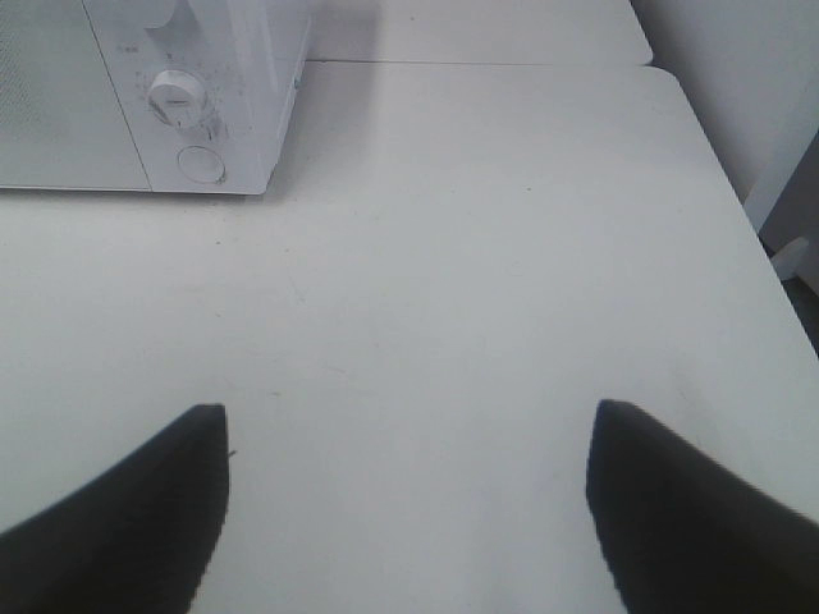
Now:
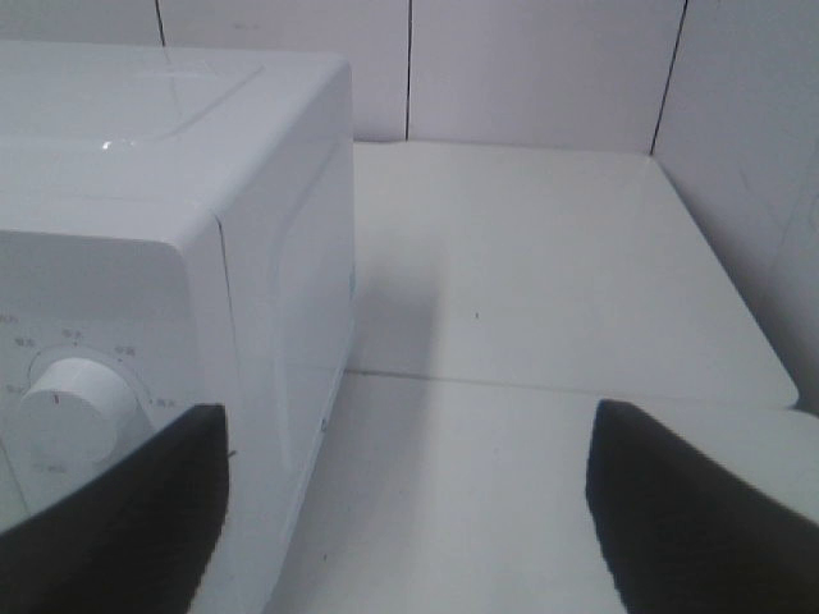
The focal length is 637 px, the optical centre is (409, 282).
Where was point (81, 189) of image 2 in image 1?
out of view
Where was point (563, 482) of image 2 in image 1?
[472, 116]
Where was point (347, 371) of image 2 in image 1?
[309, 58]
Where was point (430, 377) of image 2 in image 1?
[375, 61]
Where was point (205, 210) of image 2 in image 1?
out of view
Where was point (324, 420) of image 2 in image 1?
[295, 83]
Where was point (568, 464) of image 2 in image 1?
[476, 106]
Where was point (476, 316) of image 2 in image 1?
[412, 19]
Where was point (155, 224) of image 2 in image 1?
out of view
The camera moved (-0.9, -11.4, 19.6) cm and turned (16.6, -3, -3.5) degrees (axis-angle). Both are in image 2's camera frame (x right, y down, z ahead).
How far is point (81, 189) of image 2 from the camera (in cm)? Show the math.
Match in image 1: out of view, so can't triangulate
Depth by eye ≈ 24.6 cm
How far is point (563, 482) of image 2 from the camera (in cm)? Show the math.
Match in image 1: (472, 116)
Lens distortion: small
With the camera's turn undone = (472, 116) rotated by (-16.6, 3, 3.5) degrees = (508, 309)
Parallax in y = 309 - 482 = -173 px
Pixels from centre = 309 - 282 = 27 px
Depth = (focal length · move down - pixels from centre · move ahead) / parallax = (637 · (-11.4) - 27 · 19.6) / (-173) = (-7261.8 - 529.2) / (-173) = -7791 / (-173) = 45.0 cm
